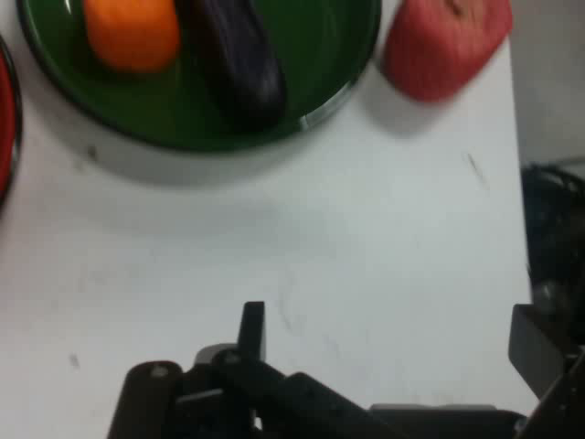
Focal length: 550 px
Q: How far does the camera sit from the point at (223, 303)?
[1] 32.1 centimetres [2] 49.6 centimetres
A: 1
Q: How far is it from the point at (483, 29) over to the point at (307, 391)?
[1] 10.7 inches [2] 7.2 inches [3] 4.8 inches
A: 1
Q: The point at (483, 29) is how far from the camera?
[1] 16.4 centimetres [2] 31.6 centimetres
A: 2
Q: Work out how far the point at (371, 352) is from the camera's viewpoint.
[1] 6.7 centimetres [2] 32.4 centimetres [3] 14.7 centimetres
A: 2
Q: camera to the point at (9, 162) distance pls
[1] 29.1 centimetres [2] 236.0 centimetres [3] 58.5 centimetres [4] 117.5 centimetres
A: 1
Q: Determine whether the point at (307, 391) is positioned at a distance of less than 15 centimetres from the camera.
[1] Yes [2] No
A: 1
